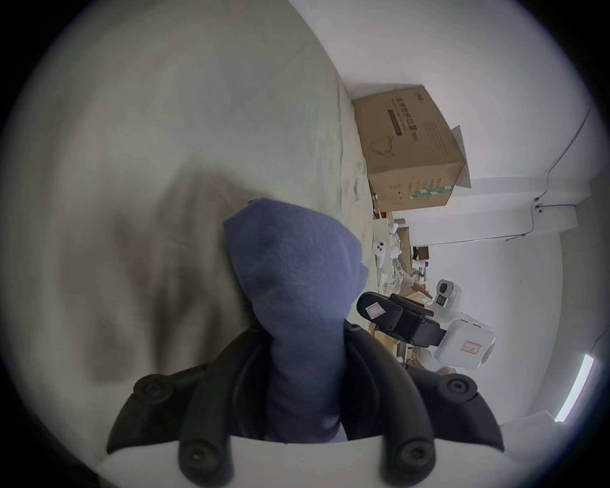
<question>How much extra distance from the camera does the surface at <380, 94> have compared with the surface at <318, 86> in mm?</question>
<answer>Around 489 millimeters.</answer>
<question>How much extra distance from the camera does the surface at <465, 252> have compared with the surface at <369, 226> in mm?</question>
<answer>Around 1631 millimeters.</answer>
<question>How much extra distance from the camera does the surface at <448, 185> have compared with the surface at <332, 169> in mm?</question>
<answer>Around 450 millimeters.</answer>
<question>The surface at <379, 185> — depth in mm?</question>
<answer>Around 839 millimeters.</answer>
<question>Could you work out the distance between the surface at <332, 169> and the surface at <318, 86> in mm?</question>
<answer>Around 217 millimeters.</answer>
